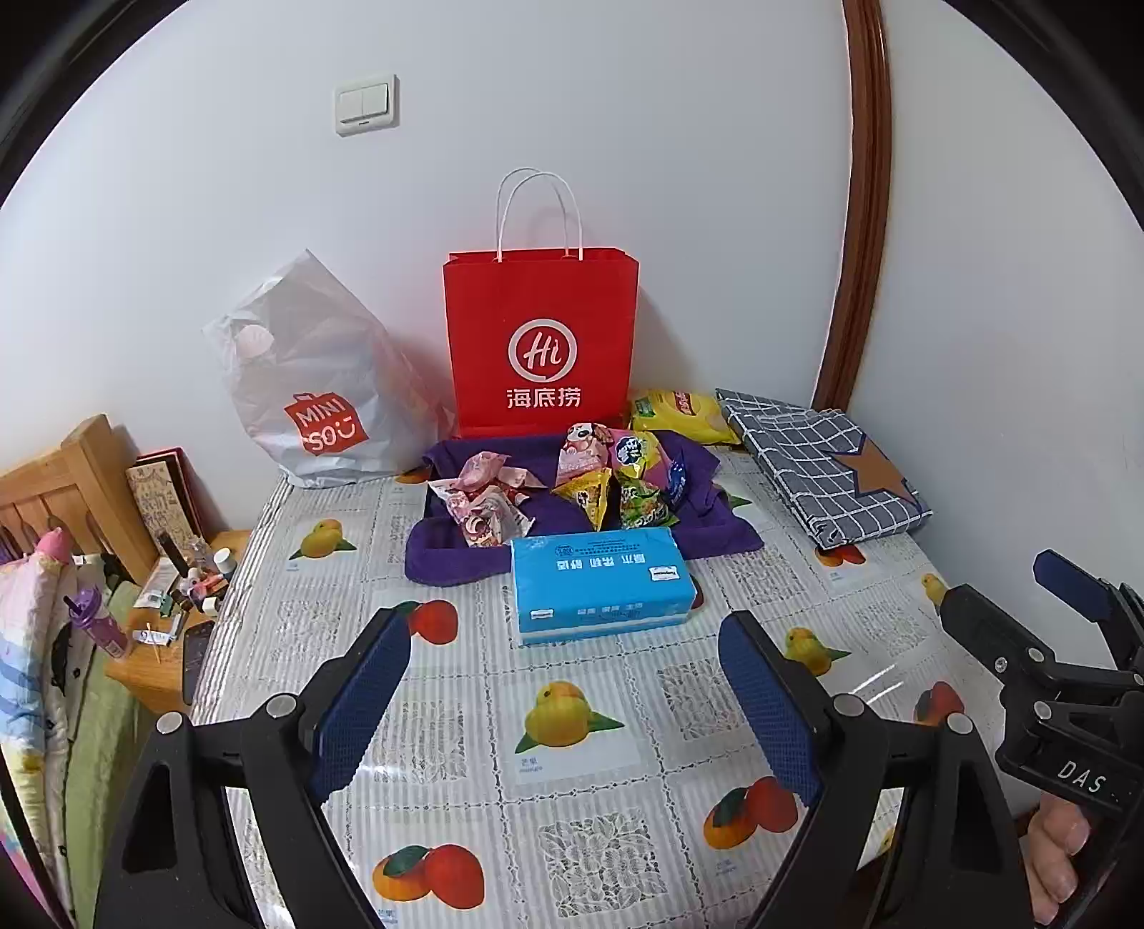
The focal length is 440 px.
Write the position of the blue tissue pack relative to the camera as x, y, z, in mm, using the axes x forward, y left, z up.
(362, -11, -74)
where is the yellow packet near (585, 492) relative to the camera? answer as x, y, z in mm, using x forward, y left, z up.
(482, -23, 5)
